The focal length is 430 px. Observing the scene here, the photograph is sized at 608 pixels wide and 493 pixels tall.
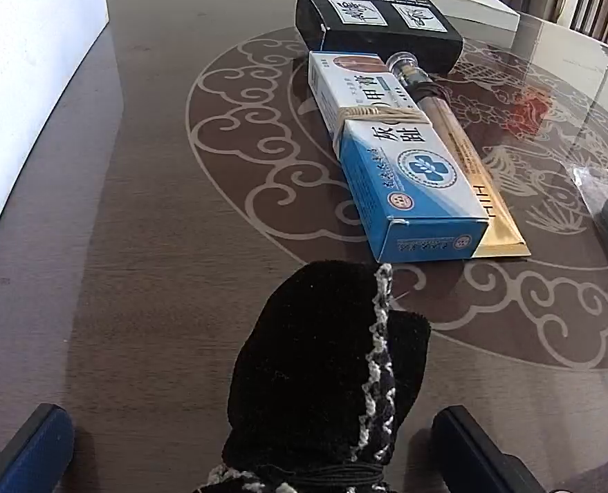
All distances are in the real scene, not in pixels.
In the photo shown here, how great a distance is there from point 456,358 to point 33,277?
0.507ft

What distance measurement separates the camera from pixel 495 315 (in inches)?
5.73

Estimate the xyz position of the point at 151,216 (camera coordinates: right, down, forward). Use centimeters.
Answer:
(-6.0, -1.3, 16.1)

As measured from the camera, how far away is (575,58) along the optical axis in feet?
1.344

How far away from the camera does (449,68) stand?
0.905 ft

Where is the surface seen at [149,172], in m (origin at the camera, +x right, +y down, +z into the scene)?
(-0.067, -0.034, 0.179)

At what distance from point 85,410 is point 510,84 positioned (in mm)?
346

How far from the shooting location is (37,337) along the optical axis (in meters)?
0.121

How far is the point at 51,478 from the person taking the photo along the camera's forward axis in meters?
0.081

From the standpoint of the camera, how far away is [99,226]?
0.156 metres

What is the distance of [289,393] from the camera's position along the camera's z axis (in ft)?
0.257

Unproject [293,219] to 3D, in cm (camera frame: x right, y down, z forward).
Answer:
(-0.4, -1.1, 16.7)

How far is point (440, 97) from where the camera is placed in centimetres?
20.8

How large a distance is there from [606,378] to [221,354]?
147 mm

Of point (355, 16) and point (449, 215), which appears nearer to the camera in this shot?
point (449, 215)

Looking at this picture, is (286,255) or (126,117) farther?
(126,117)

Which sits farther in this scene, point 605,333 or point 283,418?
point 605,333

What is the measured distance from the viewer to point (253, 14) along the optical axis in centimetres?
33.5

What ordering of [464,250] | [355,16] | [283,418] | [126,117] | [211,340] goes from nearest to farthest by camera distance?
[283,418]
[211,340]
[464,250]
[126,117]
[355,16]

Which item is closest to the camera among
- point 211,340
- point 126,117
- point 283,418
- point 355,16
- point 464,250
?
point 283,418

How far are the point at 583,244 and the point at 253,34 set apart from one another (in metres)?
0.264

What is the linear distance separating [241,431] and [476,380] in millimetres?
86

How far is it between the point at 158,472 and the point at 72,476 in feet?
0.084
